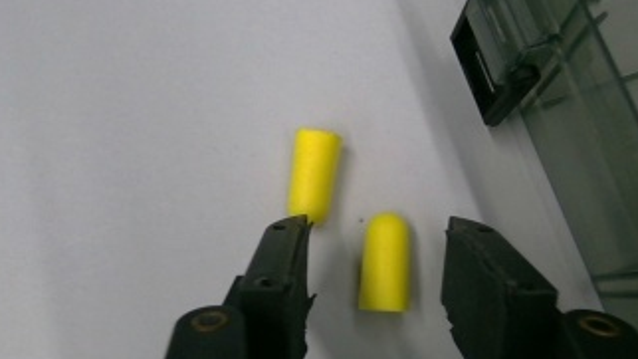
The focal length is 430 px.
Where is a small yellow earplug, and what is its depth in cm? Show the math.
Pixel: (385, 262)
Opposite edges: (384, 213), (384, 310)
Apparent size = 310 - 213 = 97 px
Real size: about 2.3 cm
Distance = focal length * real size / apparent size = 430 * 2.3 / 97 = 10.2 cm
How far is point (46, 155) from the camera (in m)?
0.131
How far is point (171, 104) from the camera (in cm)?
12.8
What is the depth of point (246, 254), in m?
0.117
